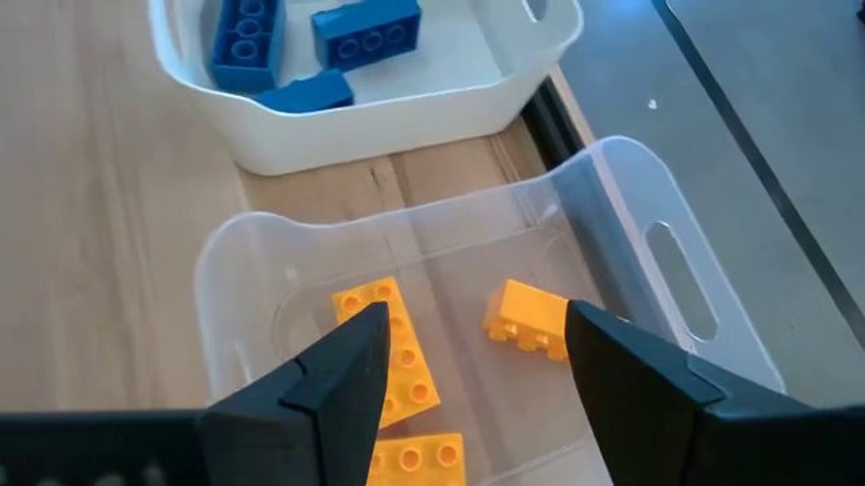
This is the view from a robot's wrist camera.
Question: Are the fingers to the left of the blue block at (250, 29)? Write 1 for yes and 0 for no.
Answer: 0

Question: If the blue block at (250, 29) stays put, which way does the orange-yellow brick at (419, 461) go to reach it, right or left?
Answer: left

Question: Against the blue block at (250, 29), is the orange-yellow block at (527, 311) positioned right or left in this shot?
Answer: right

